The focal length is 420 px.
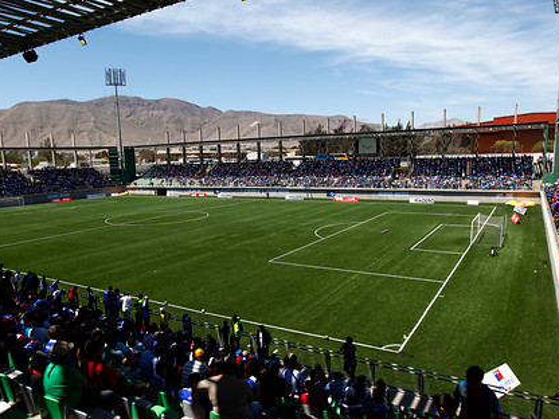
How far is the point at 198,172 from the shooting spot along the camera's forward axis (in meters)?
68.0

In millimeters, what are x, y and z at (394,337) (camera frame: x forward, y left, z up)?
(13294, -3524, -3976)

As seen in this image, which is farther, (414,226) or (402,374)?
(414,226)

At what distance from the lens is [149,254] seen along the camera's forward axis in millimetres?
24182

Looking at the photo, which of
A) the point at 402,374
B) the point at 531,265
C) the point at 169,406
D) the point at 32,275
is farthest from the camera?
the point at 531,265

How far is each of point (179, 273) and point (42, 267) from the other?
305 inches

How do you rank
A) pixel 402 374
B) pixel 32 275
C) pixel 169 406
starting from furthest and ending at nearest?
pixel 32 275 > pixel 402 374 > pixel 169 406

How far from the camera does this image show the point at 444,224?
3238 cm

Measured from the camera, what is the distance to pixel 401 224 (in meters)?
32.9

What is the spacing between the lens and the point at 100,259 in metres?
23.1

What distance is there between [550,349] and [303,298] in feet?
26.2

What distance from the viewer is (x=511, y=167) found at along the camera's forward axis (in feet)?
159

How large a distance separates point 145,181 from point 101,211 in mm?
25215

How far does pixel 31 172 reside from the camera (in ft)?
207

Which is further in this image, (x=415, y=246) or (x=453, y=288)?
(x=415, y=246)

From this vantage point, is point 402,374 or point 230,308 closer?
point 402,374

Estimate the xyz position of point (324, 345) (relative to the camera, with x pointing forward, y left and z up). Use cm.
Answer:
(1276, -132, -410)

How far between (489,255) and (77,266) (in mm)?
21844

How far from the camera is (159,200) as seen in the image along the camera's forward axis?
5369 centimetres

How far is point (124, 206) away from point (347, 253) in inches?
1314

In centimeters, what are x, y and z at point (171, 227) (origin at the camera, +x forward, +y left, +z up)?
(3338, 880, -147)

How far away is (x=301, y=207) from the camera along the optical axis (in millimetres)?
43710

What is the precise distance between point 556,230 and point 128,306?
73.9 ft
